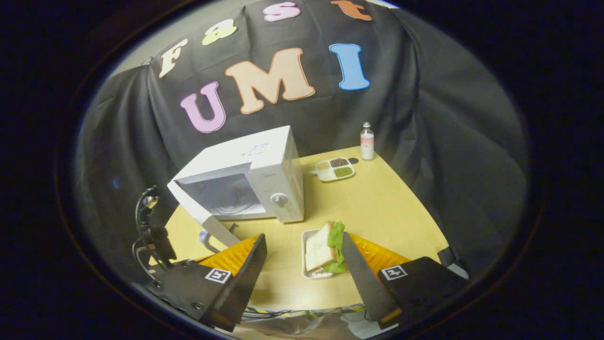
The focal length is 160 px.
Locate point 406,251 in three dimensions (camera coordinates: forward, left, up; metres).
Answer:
(0.272, -0.266, -0.229)

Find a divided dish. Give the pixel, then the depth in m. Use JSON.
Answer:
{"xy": [335, 169], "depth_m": 0.629}

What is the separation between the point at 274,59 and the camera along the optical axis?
1.584ft

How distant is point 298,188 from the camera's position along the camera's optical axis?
0.478 m

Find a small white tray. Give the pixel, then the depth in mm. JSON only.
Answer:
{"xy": [305, 264], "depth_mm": 313}

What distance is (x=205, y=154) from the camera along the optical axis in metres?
0.514

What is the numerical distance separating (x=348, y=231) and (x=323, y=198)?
174mm

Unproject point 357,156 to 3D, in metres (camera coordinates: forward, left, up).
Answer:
(0.711, -0.267, 0.096)

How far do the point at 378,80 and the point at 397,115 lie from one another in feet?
0.848

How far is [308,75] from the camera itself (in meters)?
0.550

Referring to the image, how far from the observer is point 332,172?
62.0 centimetres

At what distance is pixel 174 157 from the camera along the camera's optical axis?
0.767 metres

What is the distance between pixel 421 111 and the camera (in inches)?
23.49

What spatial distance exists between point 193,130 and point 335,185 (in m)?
0.826

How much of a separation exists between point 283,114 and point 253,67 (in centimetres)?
31.0

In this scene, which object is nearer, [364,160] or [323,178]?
[323,178]

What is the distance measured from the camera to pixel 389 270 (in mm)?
63

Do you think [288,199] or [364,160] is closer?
[288,199]

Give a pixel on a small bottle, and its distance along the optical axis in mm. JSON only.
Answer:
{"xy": [367, 140], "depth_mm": 604}

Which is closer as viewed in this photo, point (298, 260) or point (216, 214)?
point (298, 260)
